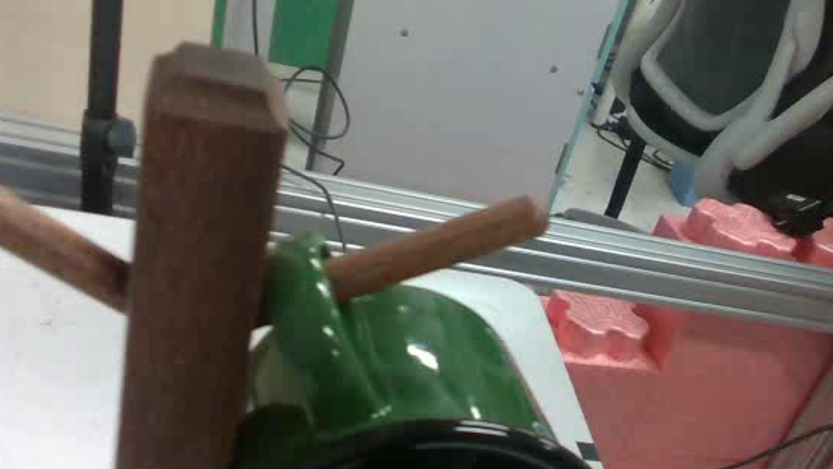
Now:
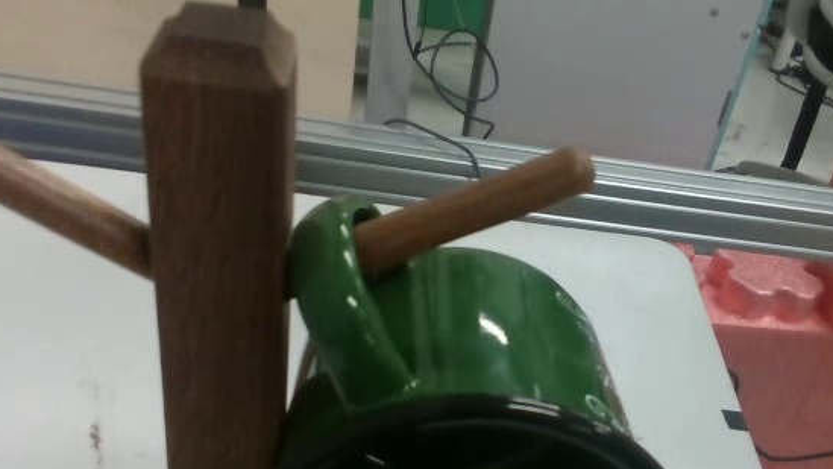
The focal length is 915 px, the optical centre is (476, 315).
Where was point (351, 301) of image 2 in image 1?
[327, 330]
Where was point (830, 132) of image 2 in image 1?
[644, 184]
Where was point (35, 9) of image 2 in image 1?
out of view
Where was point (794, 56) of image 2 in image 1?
[612, 113]
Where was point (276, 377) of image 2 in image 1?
[235, 406]
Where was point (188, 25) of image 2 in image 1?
[190, 65]
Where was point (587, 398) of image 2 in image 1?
[531, 419]
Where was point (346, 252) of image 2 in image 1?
[320, 284]
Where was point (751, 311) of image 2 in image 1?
[586, 349]
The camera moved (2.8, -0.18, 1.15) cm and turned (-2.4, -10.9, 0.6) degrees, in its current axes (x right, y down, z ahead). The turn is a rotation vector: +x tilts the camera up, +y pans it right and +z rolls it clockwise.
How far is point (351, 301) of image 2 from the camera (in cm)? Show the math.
Match in image 1: (327, 330)
Lens distortion: small
Corrected for the turn = (327, 330) rotated by (2.4, 10.9, -0.6) degrees = (502, 292)
Parallax in x = 502 - 351 = 151 px
Pixels from centre = 502 - 476 = 26 px
Depth = (focal length × move right - pixels from centre × move ahead) / parallax = (915 × 2.8 - 26 × 1.15) / 151 = (2562 - 29.9) / 151 = 2532.1 / 151 = 16.8 cm
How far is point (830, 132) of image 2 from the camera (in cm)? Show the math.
Match in image 1: (644, 184)
Lens distortion: small
Corrected for the turn = (644, 184) rotated by (2.4, 10.9, -0.6) degrees = (833, 133)
Parallax in x = 833 - 830 = 3 px, too small to triangulate
Depth ≈ 241.3 cm
